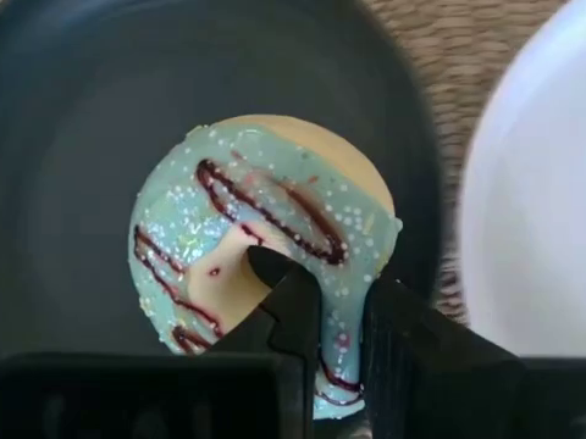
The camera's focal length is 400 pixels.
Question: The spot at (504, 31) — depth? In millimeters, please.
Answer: 149 millimeters

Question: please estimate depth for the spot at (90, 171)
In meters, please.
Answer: 0.161 meters

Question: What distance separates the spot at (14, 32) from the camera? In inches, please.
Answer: 5.6 inches

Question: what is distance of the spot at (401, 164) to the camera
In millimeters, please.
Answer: 132 millimeters

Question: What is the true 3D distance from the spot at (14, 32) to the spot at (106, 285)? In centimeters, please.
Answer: 9.9 centimeters

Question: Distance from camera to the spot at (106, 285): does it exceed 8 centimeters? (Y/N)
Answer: Y

